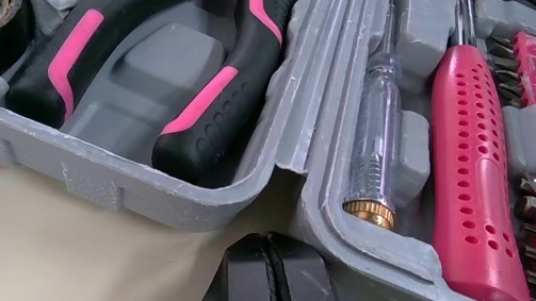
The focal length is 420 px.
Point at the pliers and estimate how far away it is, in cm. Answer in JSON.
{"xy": [201, 102], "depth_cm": 9.2}
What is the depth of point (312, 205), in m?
0.09
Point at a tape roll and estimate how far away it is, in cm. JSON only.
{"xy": [2, 39], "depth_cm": 9.6}
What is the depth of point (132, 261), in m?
0.09
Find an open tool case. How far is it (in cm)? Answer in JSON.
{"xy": [95, 173], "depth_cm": 8.2}
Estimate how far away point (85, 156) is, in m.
0.08
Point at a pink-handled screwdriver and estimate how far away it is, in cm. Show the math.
Location: (473, 161)
Edge pixels: (432, 157), (505, 146)
Size in the image = √((505 - 432)² + (157 - 146)²) = 74 px
Actual size ≈ 2.1 cm
Depth = focal length · actual size / size in the image = 420 · 2.1 / 74 = 11.9 cm
